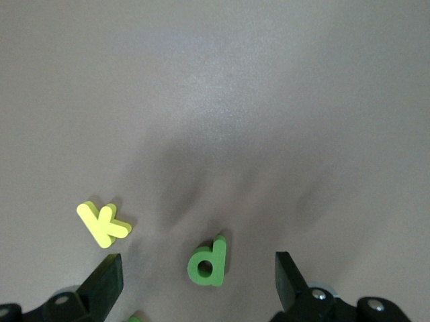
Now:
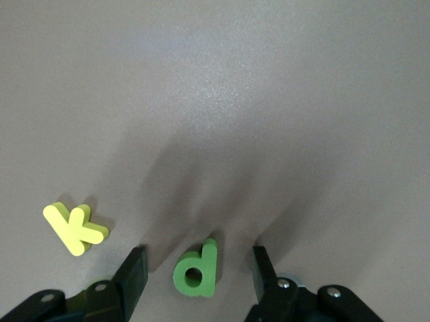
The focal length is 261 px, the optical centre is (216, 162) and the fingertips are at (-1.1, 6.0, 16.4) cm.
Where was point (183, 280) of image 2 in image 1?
[196, 271]
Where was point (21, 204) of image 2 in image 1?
[57, 202]
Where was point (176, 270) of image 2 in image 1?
[190, 262]
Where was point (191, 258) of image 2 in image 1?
[203, 252]
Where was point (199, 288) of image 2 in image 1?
[210, 278]
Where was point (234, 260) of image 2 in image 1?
[241, 255]
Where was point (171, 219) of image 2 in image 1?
[187, 217]
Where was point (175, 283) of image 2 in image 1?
[188, 273]
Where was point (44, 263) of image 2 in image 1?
[74, 254]
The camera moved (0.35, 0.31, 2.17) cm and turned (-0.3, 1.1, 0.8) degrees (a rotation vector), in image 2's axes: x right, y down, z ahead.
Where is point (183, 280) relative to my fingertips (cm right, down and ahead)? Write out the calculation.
Same point in image 1: (196, 271)
Lens distortion: small
Without the rotation = (196, 271) rotated by (0.3, -1.1, -0.8) degrees = (193, 270)
Parallax in x = 193 - 183 = 10 px
Pixels from centre = 193 - 216 = -23 px
Depth = (focal length * move right - pixels from centre * move ahead) / parallax = (261 * 0.35 - (-23) * 2.17) / 10 = (91.35 - (-49.91)) / 10 = 141.26 / 10 = 14.1 cm
Right of the camera = (x - centre x) * depth / focal length = (183 - 216) * 14.1 / 261 = -1.8 cm
Down from the camera = (y - centre y) * depth / focal length = (280 - 162) * 14.1 / 261 = 6.4 cm
Offset = (right, down, depth) - fingertips = (-1.8, 6.4, 14.1) - (-1.1, 6.0, 16.4) = (-0.7, 0.4, -2.3) cm
Would the fingertips close on that exact spot? yes
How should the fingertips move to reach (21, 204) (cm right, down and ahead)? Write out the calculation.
Same point in image 1: (57, 202)
Lens distortion: small
Without the rotation = (57, 202) rotated by (0.3, -1.1, -0.8) degrees = (51, 203)
Parallax in x = 51 - 21 = 30 px
Pixels from centre = 51 - 216 = -165 px
Depth = (focal length * move right - pixels from centre * move ahead) / parallax = (261 * 0.35 - (-165) * 2.17) / 30 = (91.35 - (-358.05)) / 30 = 449.4 / 30 = 15.0 cm
Right of the camera = (x - centre x) * depth / focal length = (21 - 216) * 15.0 / 261 = -11.2 cm
Down from the camera = (y - centre y) * depth / focal length = (204 - 162) * 15.0 / 261 = 2.4 cm
Offset = (right, down, depth) - fingertips = (-11.2, 2.4, 15.0) - (-1.1, 6.0, 16.4) = (-10.1, -3.6, -1.4) cm
Would the fingertips close on that exact spot? no
